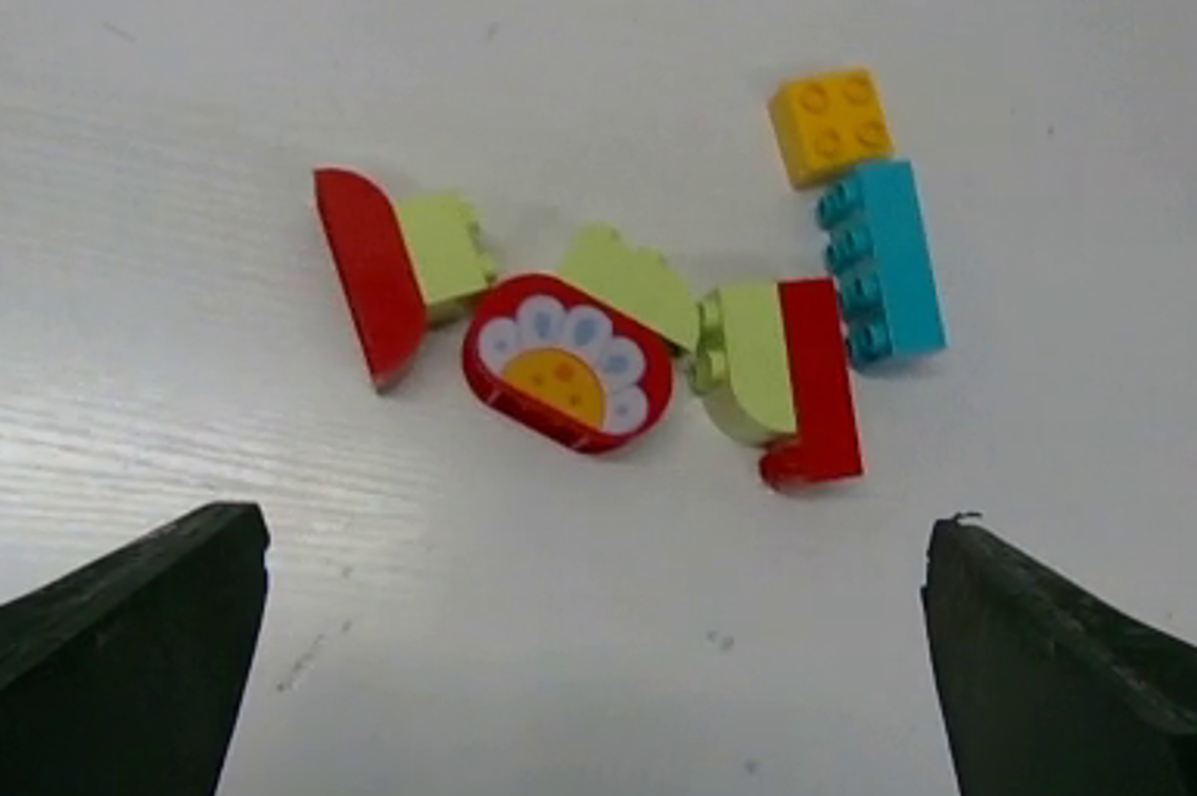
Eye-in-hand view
Q: If this photo were printed and then turned round through a full circle, which side would the cyan lego @ (875, 256) be on, left or right?
A: right
Q: If the red lego @ (819, 455) had to be moved to sit on the centre marker, should it go right or left?
A: left
